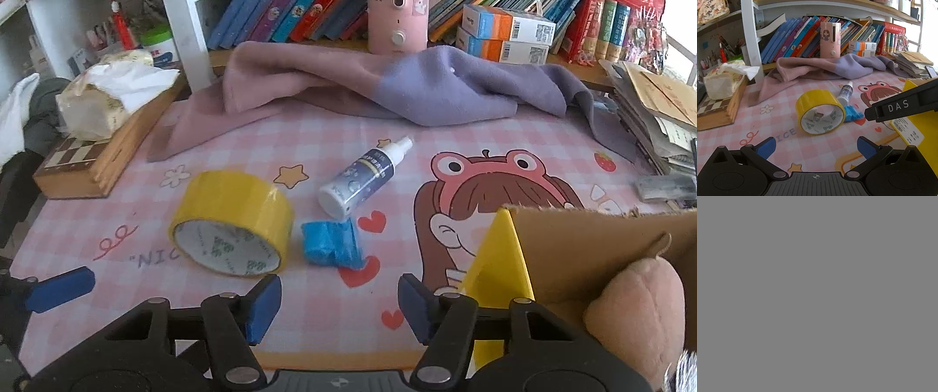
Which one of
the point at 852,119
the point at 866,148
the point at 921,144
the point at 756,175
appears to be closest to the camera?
the point at 756,175

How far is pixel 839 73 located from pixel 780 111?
233mm

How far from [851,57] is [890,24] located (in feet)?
1.517

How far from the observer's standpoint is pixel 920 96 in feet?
0.215

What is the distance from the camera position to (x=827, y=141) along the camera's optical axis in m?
0.231

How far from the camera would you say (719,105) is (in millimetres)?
256

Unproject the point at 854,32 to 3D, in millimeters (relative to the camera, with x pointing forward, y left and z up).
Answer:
(535, -176, 323)

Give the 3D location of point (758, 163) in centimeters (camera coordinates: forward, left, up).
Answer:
(6.5, 3.8, -4.1)

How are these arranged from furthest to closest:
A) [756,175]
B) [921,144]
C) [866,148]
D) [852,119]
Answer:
[852,119], [921,144], [866,148], [756,175]

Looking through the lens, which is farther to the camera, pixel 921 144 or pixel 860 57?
pixel 860 57

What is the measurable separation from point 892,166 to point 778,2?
23.05 inches

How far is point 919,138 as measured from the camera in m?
0.172

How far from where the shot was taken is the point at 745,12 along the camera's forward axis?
0.978ft

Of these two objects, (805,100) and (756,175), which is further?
(805,100)

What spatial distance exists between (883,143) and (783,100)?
27.8 cm

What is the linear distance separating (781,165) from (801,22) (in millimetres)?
512

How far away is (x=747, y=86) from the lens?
429 mm

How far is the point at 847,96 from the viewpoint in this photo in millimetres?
306

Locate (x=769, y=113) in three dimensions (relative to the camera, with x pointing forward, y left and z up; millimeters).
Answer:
(302, 123, -38)

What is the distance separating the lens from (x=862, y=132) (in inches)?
9.65

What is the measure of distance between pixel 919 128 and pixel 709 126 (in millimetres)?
495

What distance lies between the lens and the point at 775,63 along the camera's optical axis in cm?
50.3
